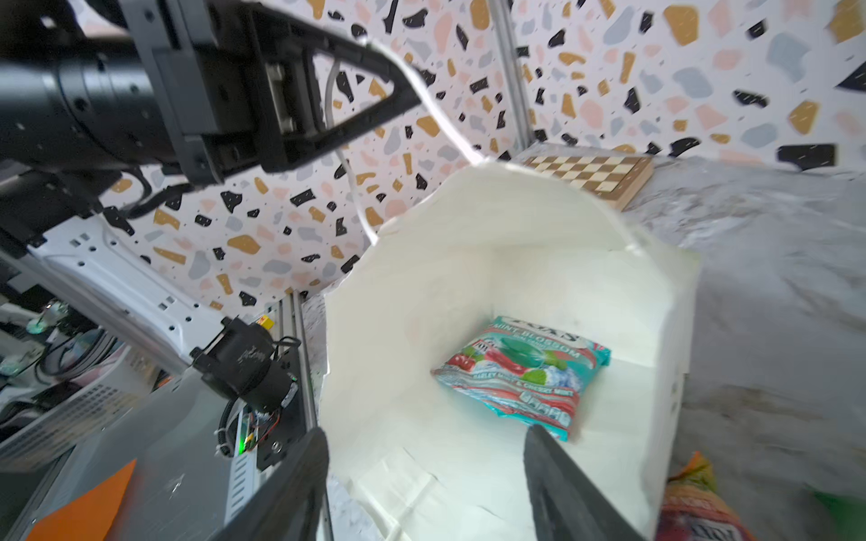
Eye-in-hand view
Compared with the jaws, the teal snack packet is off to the right.
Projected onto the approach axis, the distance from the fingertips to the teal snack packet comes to 0.16 m.
